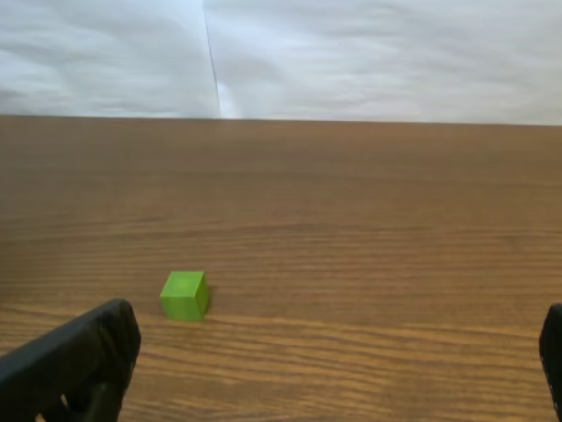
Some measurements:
I need the width of the green cube. Measure in millimetres. -> 34 millimeters
